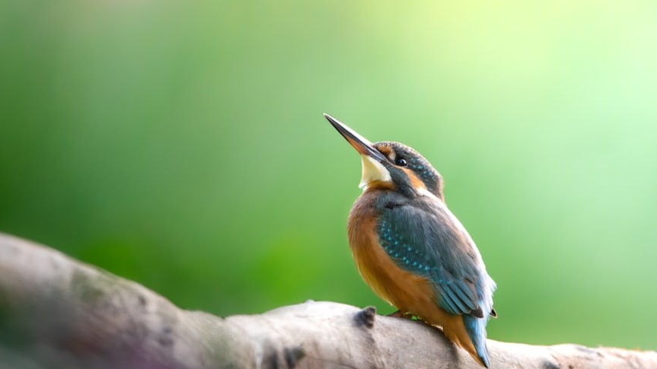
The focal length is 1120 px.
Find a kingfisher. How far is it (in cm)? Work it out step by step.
Location: (418, 244)
Endpoints: (326, 114), (484, 365)
Size in the image = √((484 − 326)² + (365 − 114)²) = 297 px
Physical size ≈ 14.5 cm
Depth = focal length × physical size ÷ size in the image = 1120 × 14.5 ÷ 297 = 54.7 cm
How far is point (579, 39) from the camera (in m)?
0.746
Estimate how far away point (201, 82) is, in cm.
58.6
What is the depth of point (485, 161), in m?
0.728
